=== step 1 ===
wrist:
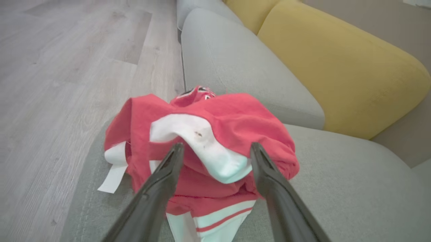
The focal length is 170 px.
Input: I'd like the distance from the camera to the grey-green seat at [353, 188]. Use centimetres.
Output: ~38.2cm
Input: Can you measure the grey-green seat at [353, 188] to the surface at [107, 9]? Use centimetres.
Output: ~209.5cm
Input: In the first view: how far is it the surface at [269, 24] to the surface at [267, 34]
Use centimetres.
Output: ~8.1cm
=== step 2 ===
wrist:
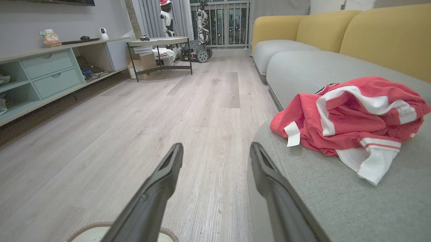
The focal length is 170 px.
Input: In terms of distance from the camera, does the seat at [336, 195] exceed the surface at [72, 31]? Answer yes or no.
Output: no
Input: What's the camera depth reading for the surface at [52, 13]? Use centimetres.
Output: ~172.1cm
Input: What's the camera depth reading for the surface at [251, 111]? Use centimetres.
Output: ~132.0cm
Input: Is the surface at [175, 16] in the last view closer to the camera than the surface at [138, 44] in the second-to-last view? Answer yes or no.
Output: no
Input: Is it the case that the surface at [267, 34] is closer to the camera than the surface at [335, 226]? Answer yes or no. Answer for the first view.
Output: no
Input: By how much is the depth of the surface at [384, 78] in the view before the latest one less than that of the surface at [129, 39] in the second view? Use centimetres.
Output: 160.2cm
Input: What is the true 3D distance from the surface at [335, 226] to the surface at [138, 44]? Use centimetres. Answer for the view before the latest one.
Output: ~146.6cm
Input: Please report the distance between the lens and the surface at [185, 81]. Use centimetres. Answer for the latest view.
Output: ~214.4cm
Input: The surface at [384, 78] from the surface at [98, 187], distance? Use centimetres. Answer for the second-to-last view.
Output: ~94.8cm
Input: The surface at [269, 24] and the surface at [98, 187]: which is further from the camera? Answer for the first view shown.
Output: the surface at [269, 24]
